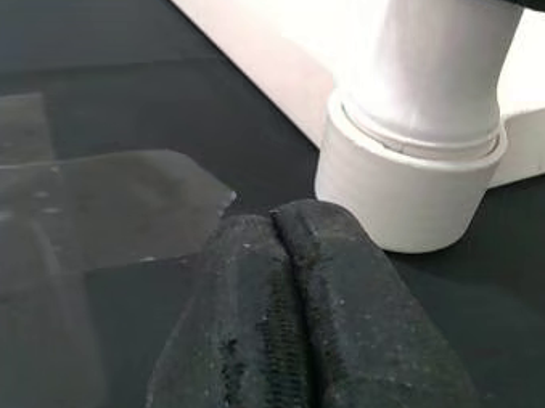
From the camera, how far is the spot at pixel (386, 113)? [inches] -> I'd say 6.7 inches.
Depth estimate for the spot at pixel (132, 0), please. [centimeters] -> Roughly 31.5 centimeters.
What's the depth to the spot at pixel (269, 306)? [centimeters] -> Its depth is about 6.8 centimeters.
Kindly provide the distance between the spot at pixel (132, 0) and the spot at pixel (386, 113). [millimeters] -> I'd say 191 millimeters.
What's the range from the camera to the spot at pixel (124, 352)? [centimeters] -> Around 15.3 centimeters.
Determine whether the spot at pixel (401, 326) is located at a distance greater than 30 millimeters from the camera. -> Yep
